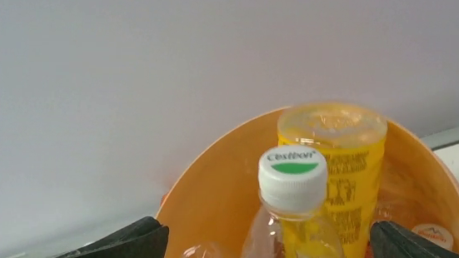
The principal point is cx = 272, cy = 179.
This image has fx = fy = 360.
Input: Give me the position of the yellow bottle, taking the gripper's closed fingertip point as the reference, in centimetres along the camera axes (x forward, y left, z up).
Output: (6.4, -4.3, 4.9)
